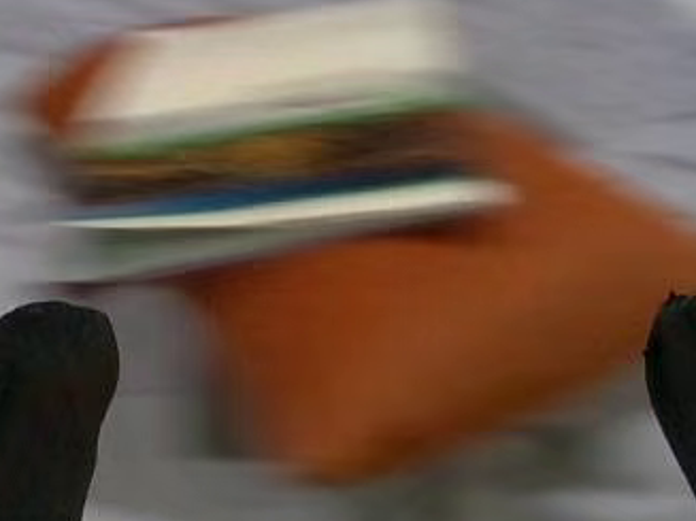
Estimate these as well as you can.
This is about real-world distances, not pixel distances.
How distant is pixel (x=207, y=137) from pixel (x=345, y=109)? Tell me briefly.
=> They're about 0.072 m apart.
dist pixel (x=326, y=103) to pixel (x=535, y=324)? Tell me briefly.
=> Close to 0.170 m.
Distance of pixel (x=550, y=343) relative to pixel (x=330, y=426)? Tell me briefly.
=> Just about 0.102 m.
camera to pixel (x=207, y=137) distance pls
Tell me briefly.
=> Maybe 0.443 m.
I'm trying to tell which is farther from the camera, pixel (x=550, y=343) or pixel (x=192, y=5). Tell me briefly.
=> Pixel (x=192, y=5), it's more distant.
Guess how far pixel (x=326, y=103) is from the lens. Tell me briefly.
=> Approximately 0.455 m.
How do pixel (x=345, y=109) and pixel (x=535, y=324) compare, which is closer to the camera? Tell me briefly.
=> Pixel (x=535, y=324).
